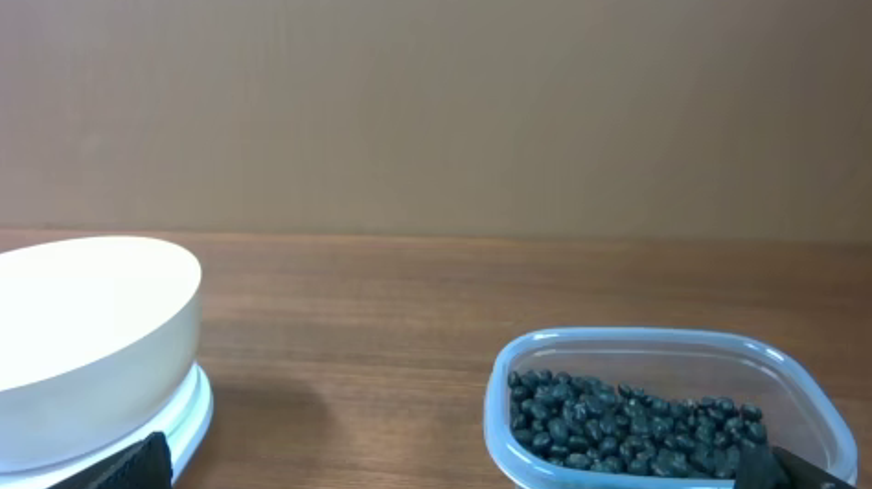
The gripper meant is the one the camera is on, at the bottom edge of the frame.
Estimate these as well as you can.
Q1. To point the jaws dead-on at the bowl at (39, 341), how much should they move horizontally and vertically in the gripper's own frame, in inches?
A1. left 10.7 and down 5.4

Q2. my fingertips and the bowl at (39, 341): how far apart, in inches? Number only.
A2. 15.4

